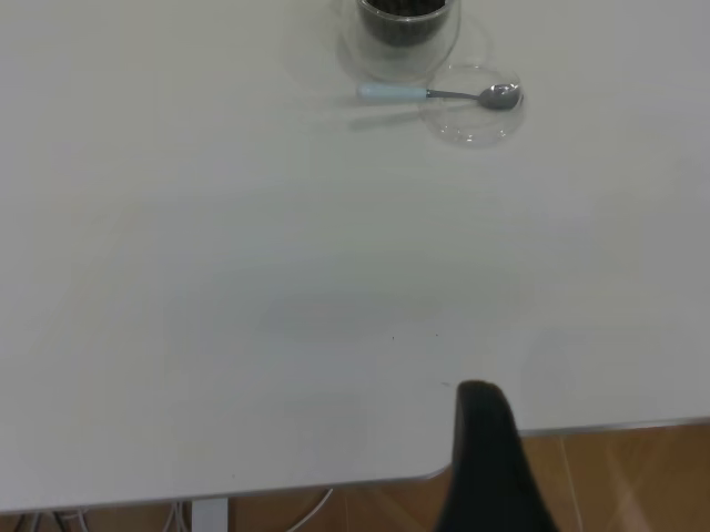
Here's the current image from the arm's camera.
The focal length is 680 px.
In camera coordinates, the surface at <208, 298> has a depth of 504 mm.
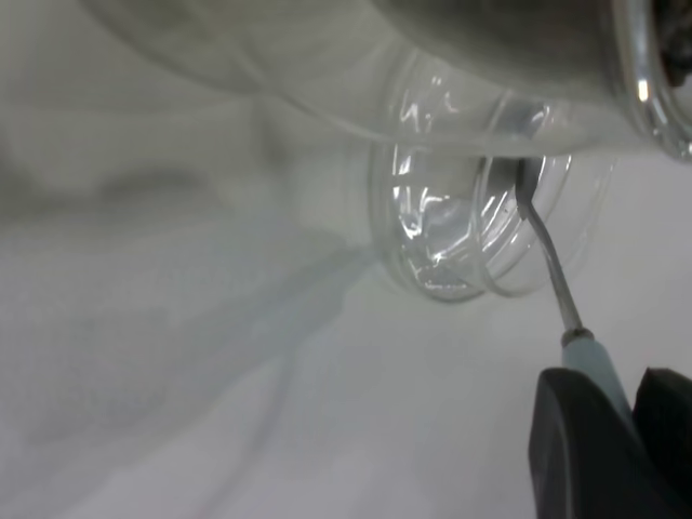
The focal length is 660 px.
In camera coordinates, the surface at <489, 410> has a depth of 274 mm.
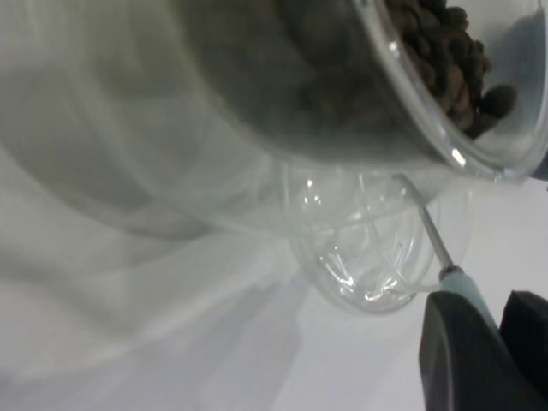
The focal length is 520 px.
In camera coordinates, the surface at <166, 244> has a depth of 139 mm.
